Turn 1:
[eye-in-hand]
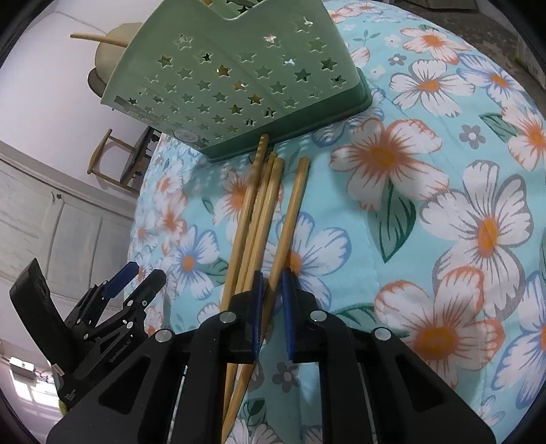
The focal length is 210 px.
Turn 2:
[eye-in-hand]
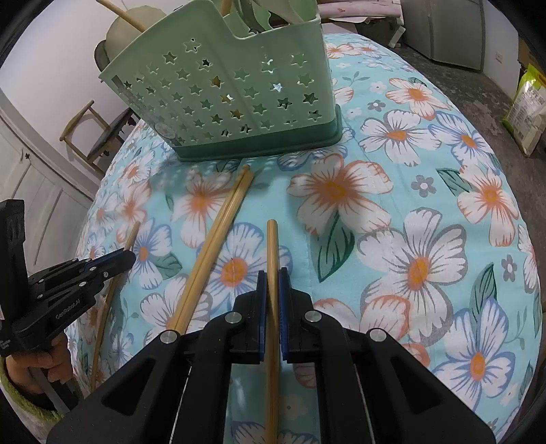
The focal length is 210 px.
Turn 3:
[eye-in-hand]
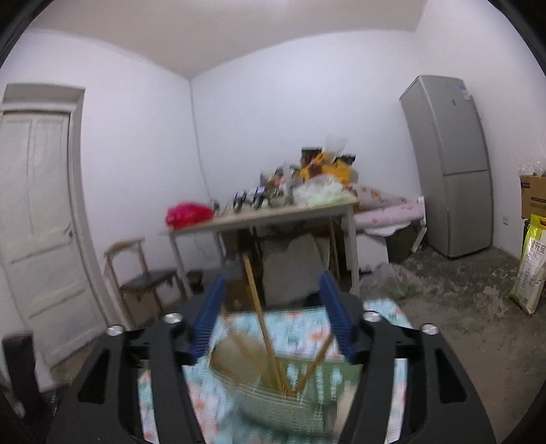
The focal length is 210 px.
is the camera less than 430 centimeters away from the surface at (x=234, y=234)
Yep
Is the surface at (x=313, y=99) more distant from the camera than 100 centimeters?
Yep
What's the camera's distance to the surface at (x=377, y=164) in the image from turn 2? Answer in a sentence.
The camera is separated from the surface at (x=377, y=164) in the image from turn 2 by 12.9 centimeters.
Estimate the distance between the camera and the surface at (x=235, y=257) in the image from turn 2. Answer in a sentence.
The camera sees the surface at (x=235, y=257) in the image from turn 2 at a depth of 13.5 centimeters.
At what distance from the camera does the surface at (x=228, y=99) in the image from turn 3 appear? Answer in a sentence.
The surface at (x=228, y=99) in the image from turn 3 has a depth from the camera of 228.1 centimeters.
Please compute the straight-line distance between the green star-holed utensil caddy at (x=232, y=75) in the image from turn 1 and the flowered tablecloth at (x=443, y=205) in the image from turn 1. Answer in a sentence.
The vector from the green star-holed utensil caddy at (x=232, y=75) in the image from turn 1 to the flowered tablecloth at (x=443, y=205) in the image from turn 1 has a length of 14.0 centimeters.
